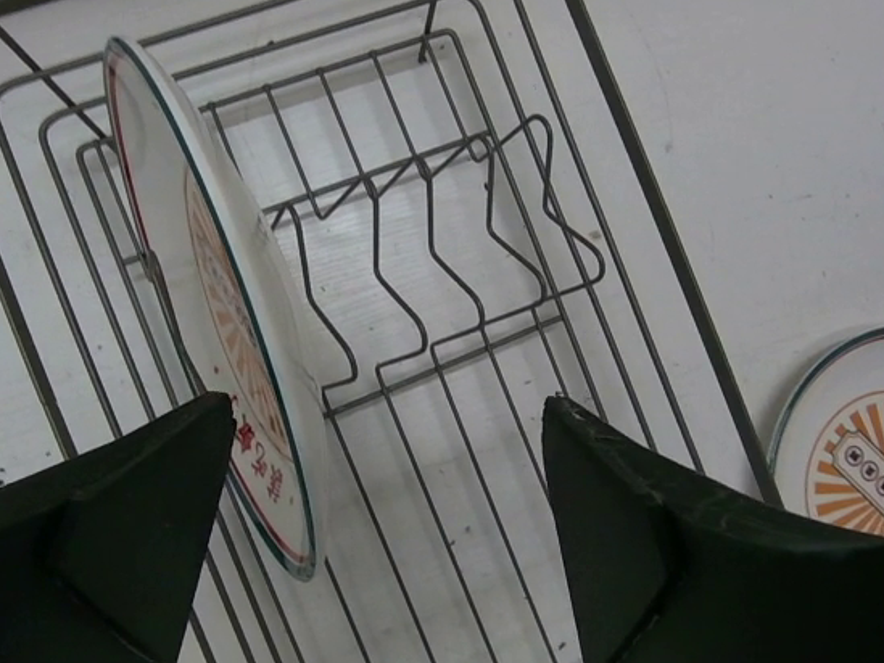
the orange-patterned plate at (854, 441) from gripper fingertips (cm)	37.3
